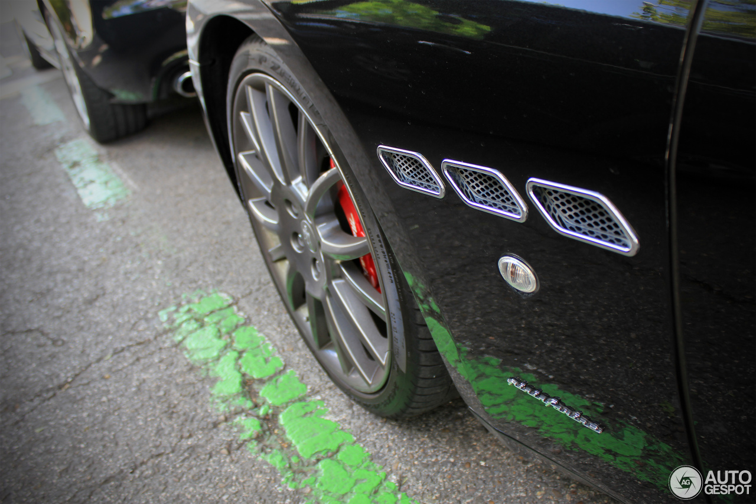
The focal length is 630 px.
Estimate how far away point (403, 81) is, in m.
0.779
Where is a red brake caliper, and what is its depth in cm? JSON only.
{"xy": [358, 232], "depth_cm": 110.6}
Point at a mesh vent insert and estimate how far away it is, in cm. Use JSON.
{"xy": [583, 215], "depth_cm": 64.4}
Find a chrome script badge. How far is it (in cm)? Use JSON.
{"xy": [556, 404], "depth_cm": 76.9}
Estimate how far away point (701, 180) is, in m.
0.577
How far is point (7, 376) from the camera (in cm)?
143.5
